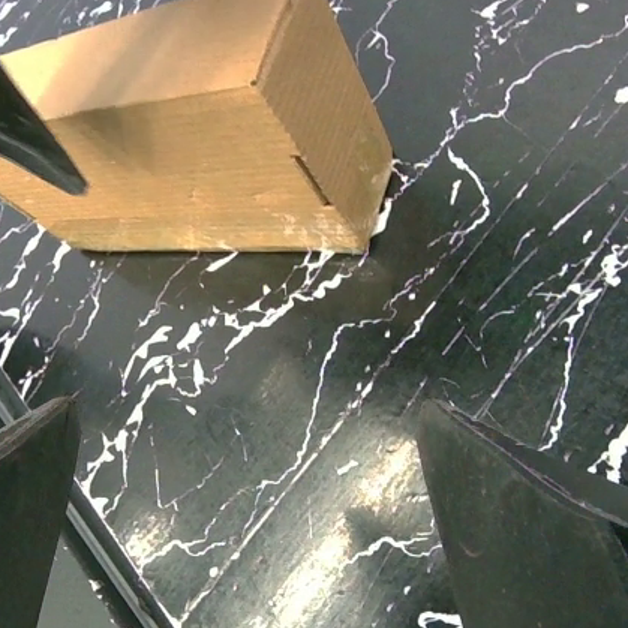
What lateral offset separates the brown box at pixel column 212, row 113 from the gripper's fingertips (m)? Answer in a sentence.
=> Seen from the wrist camera, the brown box at pixel column 212, row 113 is offset from the fingertips by 0.011 metres to the left.
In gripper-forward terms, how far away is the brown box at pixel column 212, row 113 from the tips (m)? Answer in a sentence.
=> Ignoring sideways offset, the brown box at pixel column 212, row 113 is ahead of the fingertips along the approach axis by 0.091 metres.
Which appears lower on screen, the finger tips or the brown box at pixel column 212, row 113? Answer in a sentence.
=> The finger tips are lower in the image.
